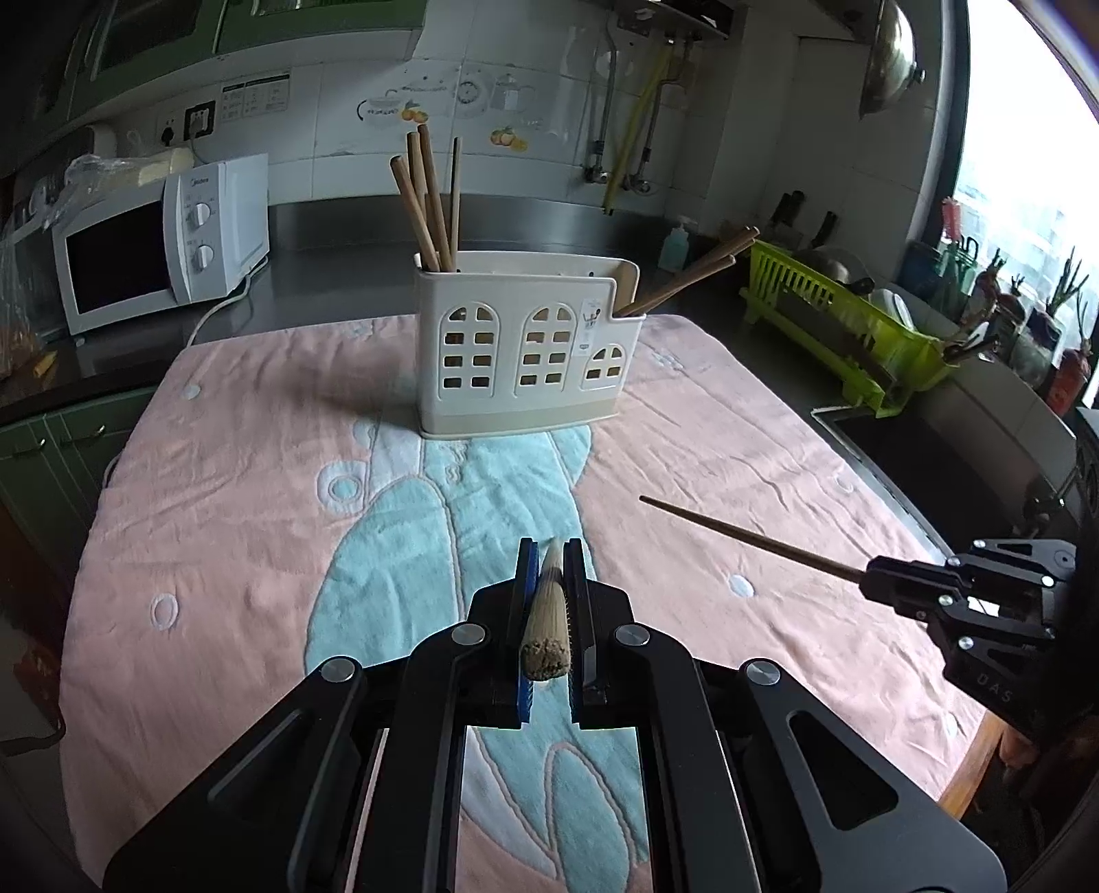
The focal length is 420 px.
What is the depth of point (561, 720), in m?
0.193
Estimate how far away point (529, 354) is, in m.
0.328
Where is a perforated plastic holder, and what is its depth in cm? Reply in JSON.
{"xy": [526, 351], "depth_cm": 32.5}
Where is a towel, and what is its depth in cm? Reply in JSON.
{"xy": [241, 495], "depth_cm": 25.7}
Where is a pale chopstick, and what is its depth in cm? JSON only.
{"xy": [547, 629], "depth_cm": 8.0}
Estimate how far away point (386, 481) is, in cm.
30.2
